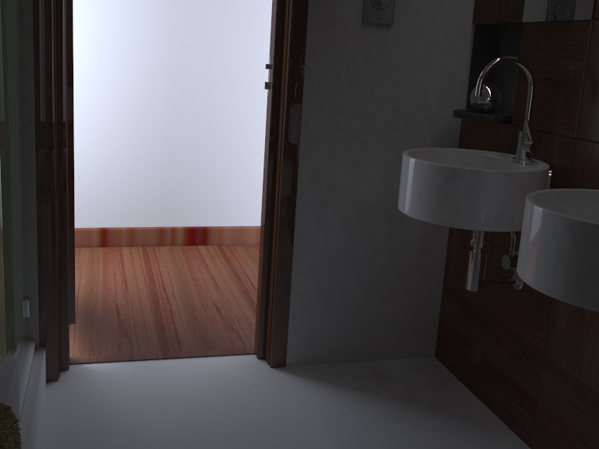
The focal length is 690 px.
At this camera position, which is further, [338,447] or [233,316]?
[233,316]

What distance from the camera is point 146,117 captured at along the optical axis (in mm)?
3733

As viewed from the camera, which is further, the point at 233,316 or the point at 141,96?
the point at 141,96

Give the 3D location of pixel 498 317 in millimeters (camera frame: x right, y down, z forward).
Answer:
(654, 304, 2297)

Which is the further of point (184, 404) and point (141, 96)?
point (141, 96)

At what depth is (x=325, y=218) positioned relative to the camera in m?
2.46

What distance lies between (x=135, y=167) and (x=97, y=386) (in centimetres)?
171

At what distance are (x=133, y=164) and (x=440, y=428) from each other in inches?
90.3

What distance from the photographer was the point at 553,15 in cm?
199

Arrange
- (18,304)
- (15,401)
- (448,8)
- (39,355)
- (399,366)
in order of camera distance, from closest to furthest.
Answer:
(15,401) → (18,304) → (39,355) → (448,8) → (399,366)

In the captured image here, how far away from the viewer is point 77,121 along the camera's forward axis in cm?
364

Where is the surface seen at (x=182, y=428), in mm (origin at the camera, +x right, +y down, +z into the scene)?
(-358, 625, 2115)

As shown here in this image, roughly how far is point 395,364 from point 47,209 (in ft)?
4.58

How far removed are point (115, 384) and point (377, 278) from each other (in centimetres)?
101

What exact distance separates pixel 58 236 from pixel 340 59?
113 cm

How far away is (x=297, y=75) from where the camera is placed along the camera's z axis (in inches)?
90.3

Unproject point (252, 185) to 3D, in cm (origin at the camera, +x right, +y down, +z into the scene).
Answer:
(-28, -23, 400)

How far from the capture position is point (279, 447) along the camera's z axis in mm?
2054

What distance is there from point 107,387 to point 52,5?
1258mm

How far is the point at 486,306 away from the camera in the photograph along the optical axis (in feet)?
7.78

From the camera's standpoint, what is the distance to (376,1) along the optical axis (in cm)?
228

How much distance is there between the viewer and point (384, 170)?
247 centimetres

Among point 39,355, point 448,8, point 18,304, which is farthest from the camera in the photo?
point 448,8
